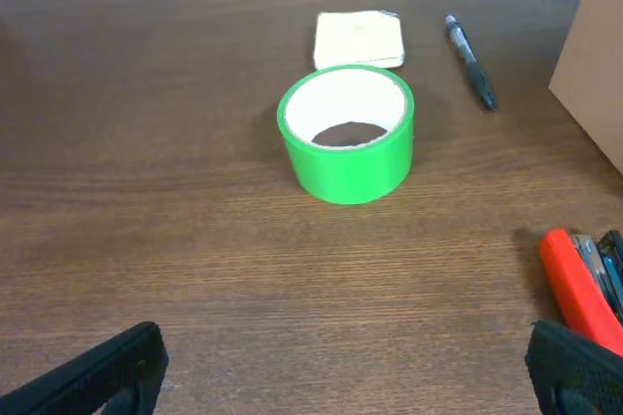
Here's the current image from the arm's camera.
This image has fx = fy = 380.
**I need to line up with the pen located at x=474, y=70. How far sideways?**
Roughly 10.4 centimeters right.

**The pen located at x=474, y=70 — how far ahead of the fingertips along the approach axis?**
26.6 centimeters along the approach axis.

